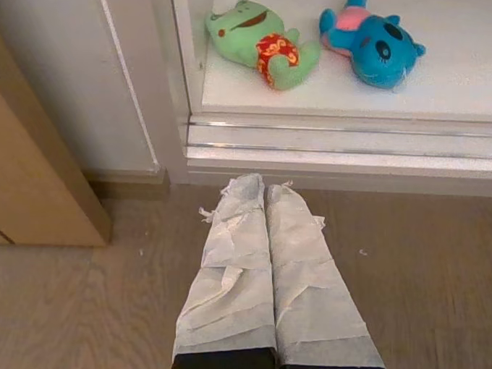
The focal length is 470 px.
- Could a parallel gripper set to 43 mm close around the green plush toy @ column 255, row 43?
(A) Yes (B) No
- B
- how long is the green plush toy @ column 255, row 43
(A) 288 mm (B) 182 mm (C) 115 mm
- B
- Measure the blue plush toy @ column 364, row 35 to the green plush toy @ column 255, row 43, straight line.
(A) 104 mm (B) 64 mm (C) 278 mm (D) 170 mm
- D
